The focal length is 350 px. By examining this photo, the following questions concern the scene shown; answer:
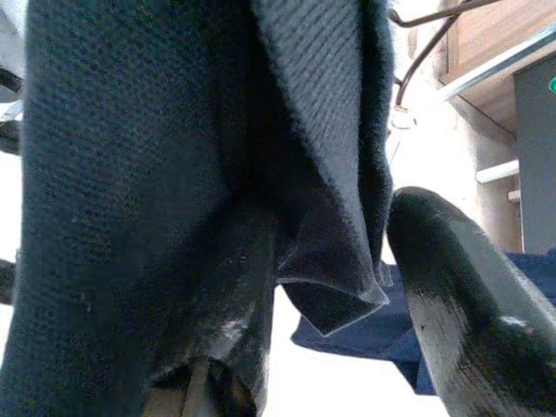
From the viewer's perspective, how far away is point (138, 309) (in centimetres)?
8.1

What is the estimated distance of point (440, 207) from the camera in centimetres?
7.7

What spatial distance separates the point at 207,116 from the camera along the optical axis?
0.071 meters

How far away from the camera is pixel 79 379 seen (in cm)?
7.5

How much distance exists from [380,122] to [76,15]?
0.057m

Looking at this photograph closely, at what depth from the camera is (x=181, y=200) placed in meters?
0.076

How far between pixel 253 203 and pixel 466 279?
4.8cm

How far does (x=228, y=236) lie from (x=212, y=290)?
0.015m

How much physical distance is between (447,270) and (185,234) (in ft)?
0.185

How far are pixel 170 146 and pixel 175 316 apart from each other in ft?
0.103

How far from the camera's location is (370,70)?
0.219ft

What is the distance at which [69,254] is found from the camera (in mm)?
64

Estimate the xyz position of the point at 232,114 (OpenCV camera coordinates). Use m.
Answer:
(-0.010, -0.019, 0.074)

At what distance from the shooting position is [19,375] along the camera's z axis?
6.9 cm

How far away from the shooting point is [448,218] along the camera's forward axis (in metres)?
0.072

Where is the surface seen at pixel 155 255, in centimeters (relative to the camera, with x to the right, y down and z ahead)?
(-2.8, 1.2, 7.8)

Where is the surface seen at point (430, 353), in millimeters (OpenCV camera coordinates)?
(32, 32, 74)
